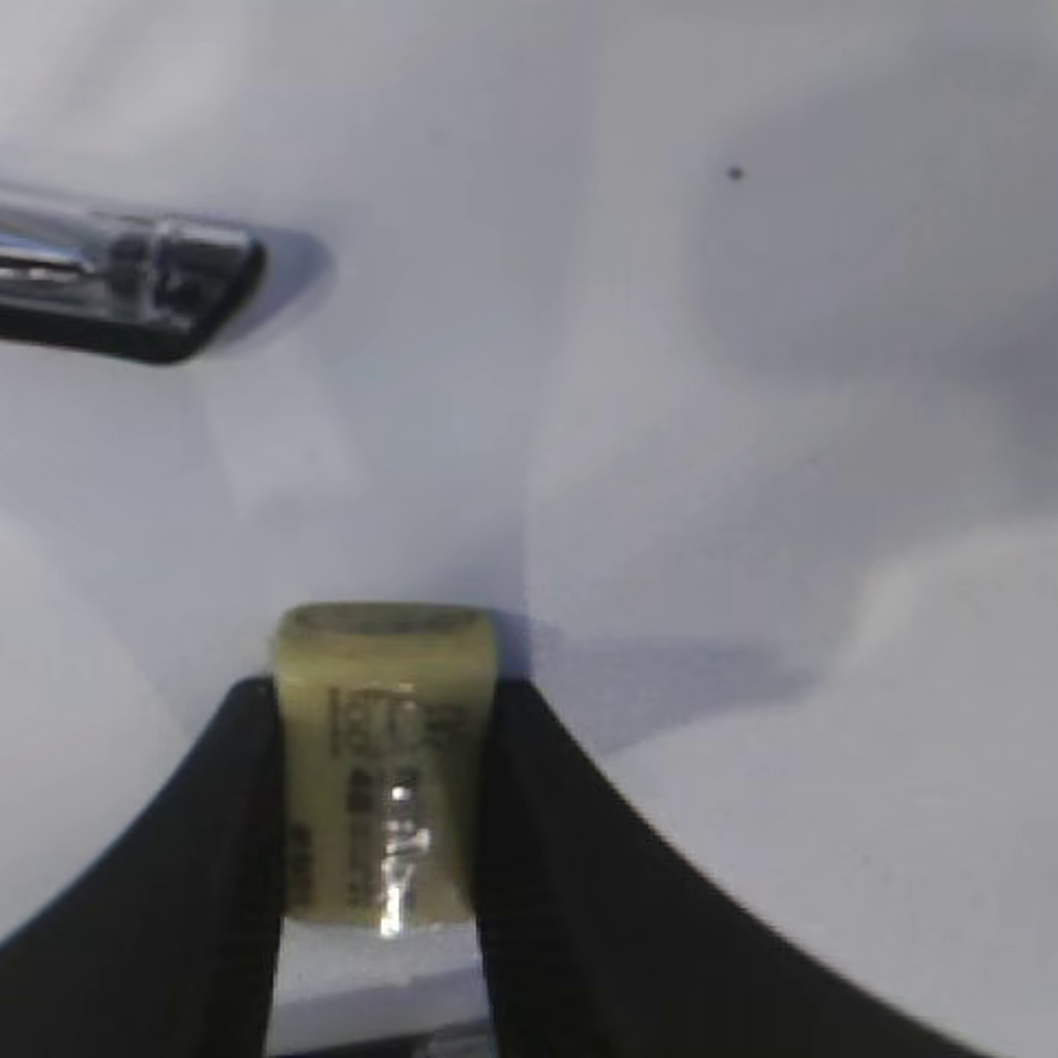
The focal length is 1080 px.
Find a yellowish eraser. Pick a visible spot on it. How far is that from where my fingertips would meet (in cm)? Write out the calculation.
Where the fingertips would meet: pixel (374, 712), depth ≈ 12.1 cm
Yellowish eraser: pixel (386, 772), depth ≈ 10.7 cm
Forward = object depth - fingertip depth = 10.7 - 12.1 = -1.4 cm
Right of the fingertips ≈ 0.1 cm
Down from the fingertips ≈ 0.3 cm
Straight-line distance = sqrt(forward^2 + right^2 + down^2) = sqrt((-1.4)^2 + 0.1^2 + 0.3^2) = 1.4 cm
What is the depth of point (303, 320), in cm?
10.1
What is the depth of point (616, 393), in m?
0.10
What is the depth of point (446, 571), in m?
0.11
